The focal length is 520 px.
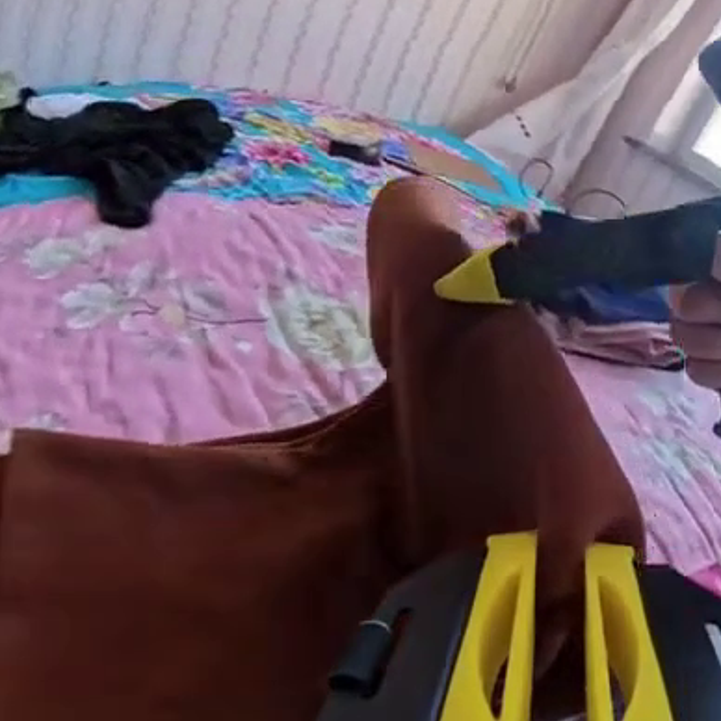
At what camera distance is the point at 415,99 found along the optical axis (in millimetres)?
2058

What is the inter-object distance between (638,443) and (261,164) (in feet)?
3.060

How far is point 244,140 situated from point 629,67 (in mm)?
1531

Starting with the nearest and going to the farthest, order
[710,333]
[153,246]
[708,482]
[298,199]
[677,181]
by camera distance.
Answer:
[710,333] < [708,482] < [153,246] < [298,199] < [677,181]

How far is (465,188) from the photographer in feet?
4.770

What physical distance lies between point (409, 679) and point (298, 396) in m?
0.469

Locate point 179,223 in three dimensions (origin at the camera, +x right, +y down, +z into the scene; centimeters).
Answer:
(-27.2, -20.6, 79.0)

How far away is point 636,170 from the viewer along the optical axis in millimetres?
2013

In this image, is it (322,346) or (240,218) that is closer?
(322,346)

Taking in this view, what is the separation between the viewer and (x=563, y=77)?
2095 mm

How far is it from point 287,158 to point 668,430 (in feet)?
3.249

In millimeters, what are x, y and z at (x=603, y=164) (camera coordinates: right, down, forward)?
(973, -928, 2151)

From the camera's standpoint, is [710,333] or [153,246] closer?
[710,333]

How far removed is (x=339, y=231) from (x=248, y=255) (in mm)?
199

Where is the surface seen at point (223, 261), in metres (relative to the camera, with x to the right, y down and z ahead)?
(-0.184, -0.135, 0.725)

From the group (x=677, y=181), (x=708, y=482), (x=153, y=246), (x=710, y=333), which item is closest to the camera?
(x=710, y=333)

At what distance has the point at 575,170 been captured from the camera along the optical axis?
2222 mm

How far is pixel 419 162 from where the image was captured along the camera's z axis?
152.6 centimetres

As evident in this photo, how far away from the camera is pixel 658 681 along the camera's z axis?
0.061 metres

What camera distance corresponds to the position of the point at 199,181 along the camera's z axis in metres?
0.980

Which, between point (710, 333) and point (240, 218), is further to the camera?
point (240, 218)

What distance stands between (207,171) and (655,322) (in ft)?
2.823

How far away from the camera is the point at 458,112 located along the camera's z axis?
2136 millimetres
